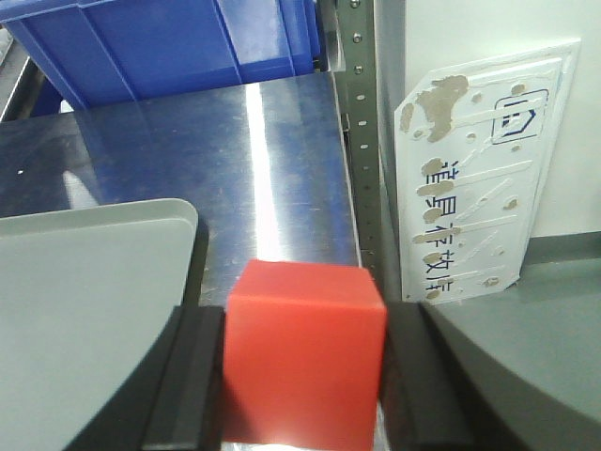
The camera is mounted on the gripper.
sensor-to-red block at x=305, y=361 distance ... 3.8 inches.
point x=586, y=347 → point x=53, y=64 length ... 45.0 inches.
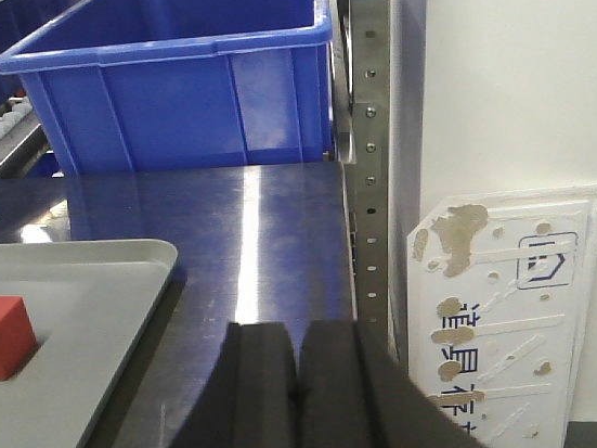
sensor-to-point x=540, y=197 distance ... 32.0 inches.
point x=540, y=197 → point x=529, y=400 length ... 15.0 inches.
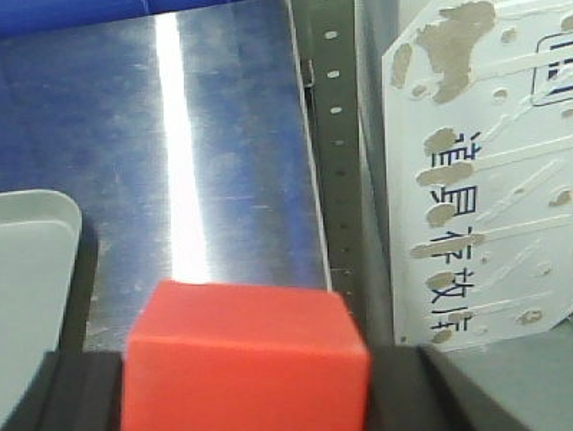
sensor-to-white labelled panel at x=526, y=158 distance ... 36.7 inches.
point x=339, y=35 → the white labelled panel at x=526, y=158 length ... 12.7 inches.
